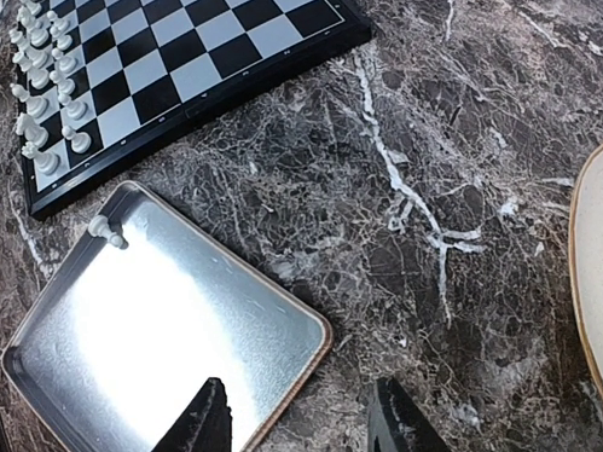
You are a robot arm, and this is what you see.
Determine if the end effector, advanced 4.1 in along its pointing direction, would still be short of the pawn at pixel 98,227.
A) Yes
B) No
A) Yes
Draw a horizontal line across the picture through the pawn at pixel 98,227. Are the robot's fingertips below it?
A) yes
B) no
A) yes
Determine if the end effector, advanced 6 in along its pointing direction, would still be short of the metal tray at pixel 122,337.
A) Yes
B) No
B) No
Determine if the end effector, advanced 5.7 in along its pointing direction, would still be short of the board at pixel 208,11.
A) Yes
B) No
A) Yes
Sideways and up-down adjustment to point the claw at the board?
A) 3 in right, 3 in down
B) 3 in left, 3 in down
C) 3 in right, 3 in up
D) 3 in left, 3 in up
D) 3 in left, 3 in up
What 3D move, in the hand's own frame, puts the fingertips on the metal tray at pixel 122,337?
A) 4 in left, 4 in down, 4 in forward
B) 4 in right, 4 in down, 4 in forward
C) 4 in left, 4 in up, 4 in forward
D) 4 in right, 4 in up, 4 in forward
A) 4 in left, 4 in down, 4 in forward
